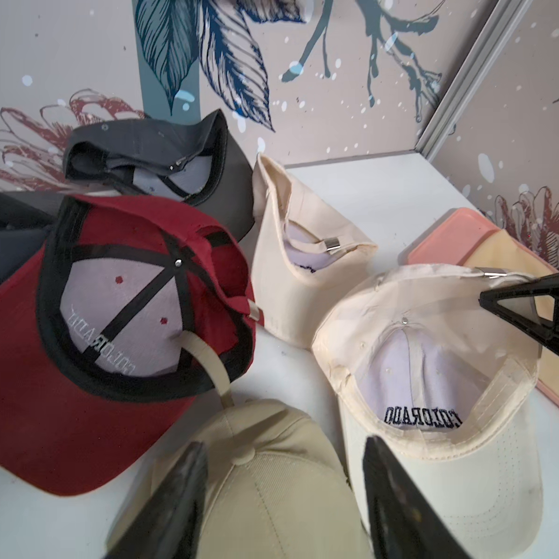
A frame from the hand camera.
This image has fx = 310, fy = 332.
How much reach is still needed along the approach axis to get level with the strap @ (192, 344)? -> 18.8 centimeters
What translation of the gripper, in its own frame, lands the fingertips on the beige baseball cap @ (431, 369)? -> 17.7 centimeters right / 17.4 centimeters down / 22.0 centimeters forward
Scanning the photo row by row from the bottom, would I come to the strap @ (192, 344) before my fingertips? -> No
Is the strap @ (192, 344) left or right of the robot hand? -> Left
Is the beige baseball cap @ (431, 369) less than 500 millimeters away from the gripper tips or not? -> Yes
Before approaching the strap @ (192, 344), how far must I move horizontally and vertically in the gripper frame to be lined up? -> 8.9 centimeters left / 11.3 centimeters down
